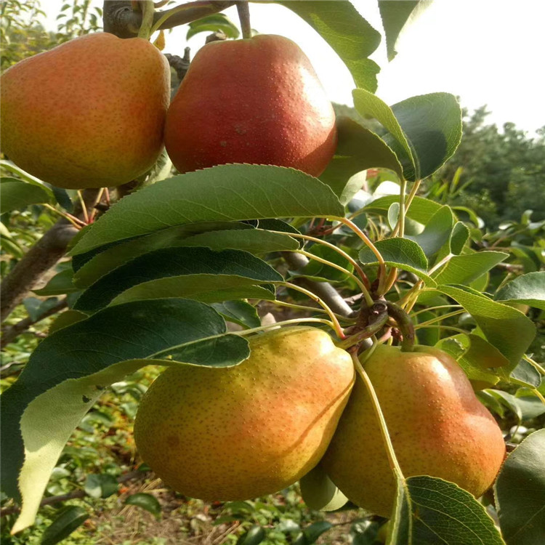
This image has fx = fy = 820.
[request] I'd like the distance from the camera to the cluster of pears near (315, 423). (Unit: centimeters) Round it.
[reply] That's 31 centimeters.
[request] Which spans more at its longest, the green leaf near (214, 201) or the cluster of pears near (315, 423)?
[reply] The cluster of pears comes out bigger.
[request] What is the longest dimension of the yellow green pear near (245, 416)? (Unit: centimeters) Round it.
[reply] About 8 centimeters, I think.
[request] The yellow green pear near (245, 416) — depth? (Unit: centimeters) Round it.
[reply] Maybe 30 centimeters.
